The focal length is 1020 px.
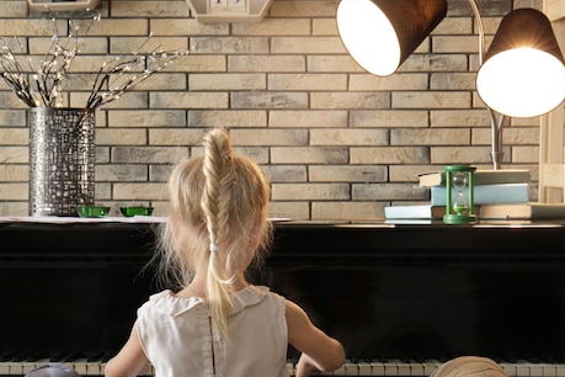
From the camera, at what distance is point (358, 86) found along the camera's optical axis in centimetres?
342

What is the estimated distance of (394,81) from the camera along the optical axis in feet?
11.3

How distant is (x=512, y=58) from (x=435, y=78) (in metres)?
0.69

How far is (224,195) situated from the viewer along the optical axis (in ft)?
6.04

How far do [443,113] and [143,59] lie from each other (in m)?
1.02

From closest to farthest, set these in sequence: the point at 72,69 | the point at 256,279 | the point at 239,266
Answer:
the point at 239,266
the point at 256,279
the point at 72,69

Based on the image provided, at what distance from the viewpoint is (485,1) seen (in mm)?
3426

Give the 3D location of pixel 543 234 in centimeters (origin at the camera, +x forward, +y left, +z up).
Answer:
(238, -60, -11)

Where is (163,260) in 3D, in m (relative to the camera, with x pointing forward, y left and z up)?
(2.34, 0.28, -0.17)

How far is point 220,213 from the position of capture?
1835 mm

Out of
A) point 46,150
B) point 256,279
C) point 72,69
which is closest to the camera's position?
point 256,279

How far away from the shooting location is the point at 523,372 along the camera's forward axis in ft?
7.40

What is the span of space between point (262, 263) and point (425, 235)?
0.38 metres

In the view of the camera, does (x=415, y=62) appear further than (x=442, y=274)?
Yes

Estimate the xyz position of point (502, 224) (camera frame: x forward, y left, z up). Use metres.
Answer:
(2.41, -0.52, -0.09)

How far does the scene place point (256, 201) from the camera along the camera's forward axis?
6.19 ft

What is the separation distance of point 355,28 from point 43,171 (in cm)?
93

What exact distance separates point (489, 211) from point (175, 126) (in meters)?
1.16

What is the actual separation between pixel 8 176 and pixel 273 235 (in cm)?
142

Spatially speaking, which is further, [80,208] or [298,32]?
[298,32]

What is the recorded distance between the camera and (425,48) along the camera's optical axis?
11.3 ft

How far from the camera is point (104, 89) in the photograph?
3421 mm

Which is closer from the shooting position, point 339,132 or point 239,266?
point 239,266
